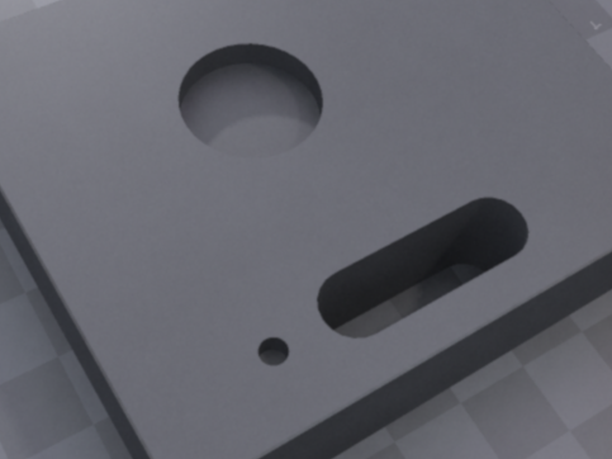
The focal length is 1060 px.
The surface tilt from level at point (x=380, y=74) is 0°.
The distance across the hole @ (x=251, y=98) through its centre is 3 cm.
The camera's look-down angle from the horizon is 59°.
